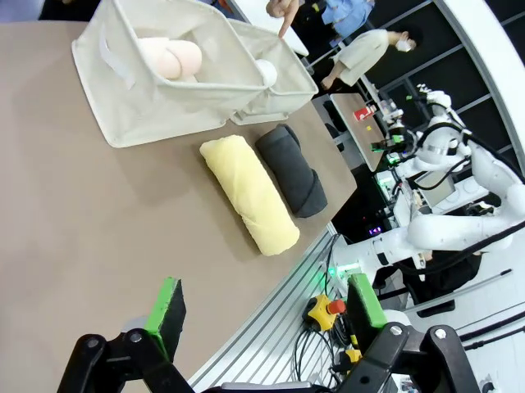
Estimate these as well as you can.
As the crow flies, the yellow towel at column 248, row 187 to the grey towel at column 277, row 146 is 176 millimetres.
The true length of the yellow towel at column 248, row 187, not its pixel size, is 214 millimetres.
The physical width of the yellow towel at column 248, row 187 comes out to 77 millimetres.
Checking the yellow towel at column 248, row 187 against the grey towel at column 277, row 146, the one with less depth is the yellow towel.
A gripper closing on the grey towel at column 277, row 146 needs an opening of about 75 millimetres.
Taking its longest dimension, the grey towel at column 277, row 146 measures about 201 millimetres.
